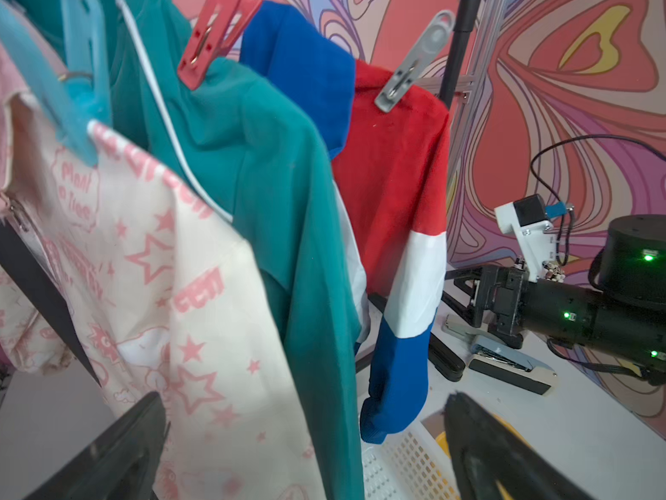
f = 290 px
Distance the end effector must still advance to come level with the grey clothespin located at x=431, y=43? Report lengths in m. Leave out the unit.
0.121
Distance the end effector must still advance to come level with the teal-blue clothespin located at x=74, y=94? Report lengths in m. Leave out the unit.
0.055
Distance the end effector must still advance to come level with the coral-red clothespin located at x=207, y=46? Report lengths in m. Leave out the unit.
0.096
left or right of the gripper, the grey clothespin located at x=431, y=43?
right
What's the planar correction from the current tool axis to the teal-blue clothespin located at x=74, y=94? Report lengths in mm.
left 83 / up 88
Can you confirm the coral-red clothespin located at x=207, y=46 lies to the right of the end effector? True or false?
False.
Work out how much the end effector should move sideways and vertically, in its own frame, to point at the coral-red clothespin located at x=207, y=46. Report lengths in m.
left 0.044 / up 0.106
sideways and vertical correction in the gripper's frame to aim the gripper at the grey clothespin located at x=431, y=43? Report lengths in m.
right 0.070 / up 0.111
